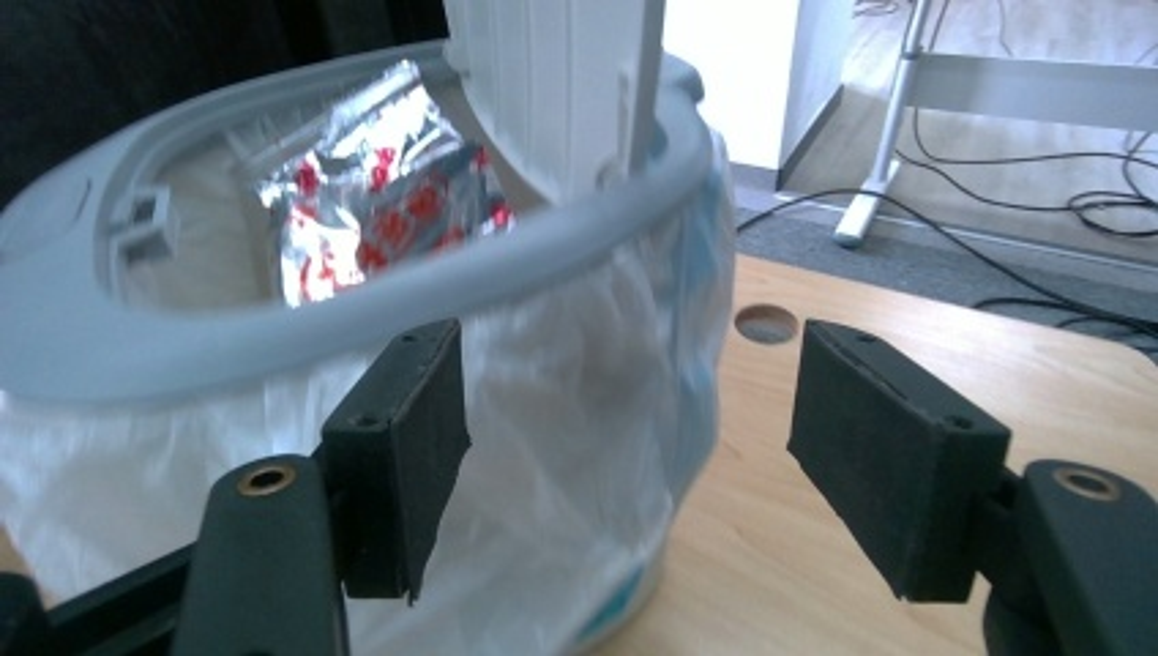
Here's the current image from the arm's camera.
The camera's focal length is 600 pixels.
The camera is 32 cm above the work surface.
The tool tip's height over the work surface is 24 cm.
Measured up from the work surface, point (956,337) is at 0 cm.
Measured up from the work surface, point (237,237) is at 20 cm.
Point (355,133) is 23 cm above the work surface.
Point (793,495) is 0 cm above the work surface.
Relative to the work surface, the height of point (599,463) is 18 cm.
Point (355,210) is 21 cm above the work surface.
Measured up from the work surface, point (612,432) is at 19 cm.
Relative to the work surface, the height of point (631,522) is 15 cm.
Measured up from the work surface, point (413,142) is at 23 cm.
